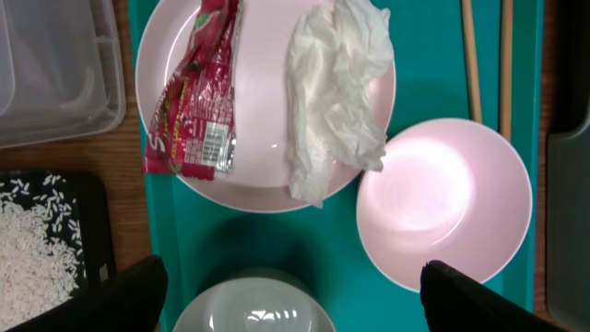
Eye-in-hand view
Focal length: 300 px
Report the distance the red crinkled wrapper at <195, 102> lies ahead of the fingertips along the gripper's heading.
14.7 centimeters
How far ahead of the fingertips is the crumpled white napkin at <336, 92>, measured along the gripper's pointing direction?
12.9 centimeters
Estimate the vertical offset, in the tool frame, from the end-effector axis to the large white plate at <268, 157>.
2.5 centimeters down
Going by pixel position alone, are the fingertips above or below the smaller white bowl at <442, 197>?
Below
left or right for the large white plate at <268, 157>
Left
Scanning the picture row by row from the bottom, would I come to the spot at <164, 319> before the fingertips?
Yes
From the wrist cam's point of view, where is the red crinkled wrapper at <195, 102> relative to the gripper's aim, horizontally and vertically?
7.3 centimeters to the left / 1.8 centimeters up
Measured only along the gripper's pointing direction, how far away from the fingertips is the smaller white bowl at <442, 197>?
13.2 centimeters
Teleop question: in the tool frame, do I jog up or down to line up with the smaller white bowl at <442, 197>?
Down
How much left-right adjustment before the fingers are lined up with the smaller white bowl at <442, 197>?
11.8 centimeters to the right
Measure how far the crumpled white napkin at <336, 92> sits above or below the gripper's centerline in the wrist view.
2.9 centimeters up
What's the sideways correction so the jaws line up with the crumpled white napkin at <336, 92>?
2.8 centimeters to the right
